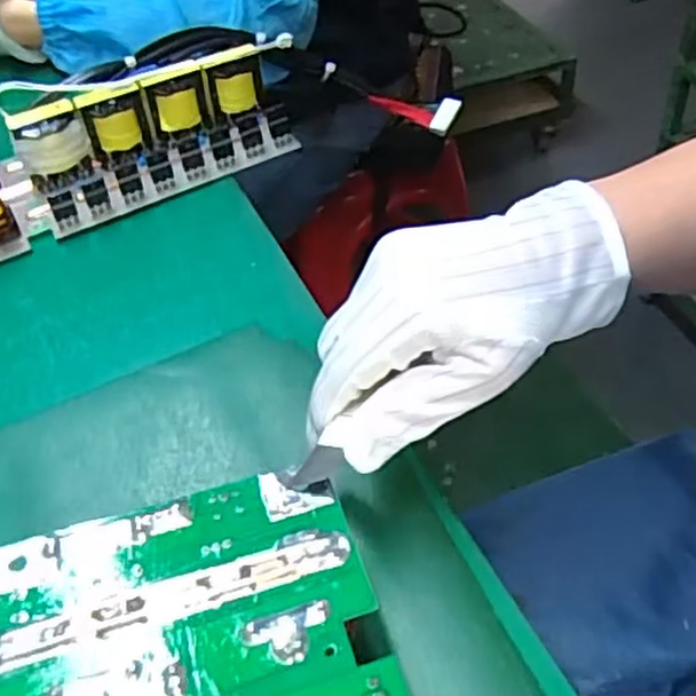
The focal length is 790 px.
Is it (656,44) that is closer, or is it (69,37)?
(69,37)

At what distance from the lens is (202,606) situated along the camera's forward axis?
0.934 feet

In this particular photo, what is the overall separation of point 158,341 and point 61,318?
0.067 meters

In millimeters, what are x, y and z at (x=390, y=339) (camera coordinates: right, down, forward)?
(17, -4, 308)

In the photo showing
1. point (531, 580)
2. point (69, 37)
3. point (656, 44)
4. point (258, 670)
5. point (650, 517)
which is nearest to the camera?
point (258, 670)

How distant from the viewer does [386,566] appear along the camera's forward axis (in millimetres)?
352

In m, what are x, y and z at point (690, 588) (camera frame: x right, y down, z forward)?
(0.176, 0.123, 0.420)

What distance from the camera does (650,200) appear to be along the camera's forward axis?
0.360 metres

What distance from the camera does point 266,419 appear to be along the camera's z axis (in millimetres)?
406

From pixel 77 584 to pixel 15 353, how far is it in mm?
205

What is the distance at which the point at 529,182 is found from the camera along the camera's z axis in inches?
67.66

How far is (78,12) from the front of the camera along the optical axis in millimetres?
621

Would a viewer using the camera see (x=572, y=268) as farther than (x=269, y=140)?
No

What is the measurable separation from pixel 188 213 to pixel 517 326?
29.3cm

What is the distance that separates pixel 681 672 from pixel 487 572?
0.118 metres

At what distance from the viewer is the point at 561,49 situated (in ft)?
5.172

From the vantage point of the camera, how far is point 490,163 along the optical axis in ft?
5.476

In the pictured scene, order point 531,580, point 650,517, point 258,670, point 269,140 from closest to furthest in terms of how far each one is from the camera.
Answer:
point 258,670 < point 531,580 < point 650,517 < point 269,140

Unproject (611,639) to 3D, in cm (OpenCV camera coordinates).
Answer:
(12.7, 13.9, 39.6)

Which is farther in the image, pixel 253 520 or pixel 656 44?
pixel 656 44

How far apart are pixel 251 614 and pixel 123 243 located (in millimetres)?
306

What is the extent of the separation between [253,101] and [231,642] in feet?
1.354

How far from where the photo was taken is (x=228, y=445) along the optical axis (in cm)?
39.8
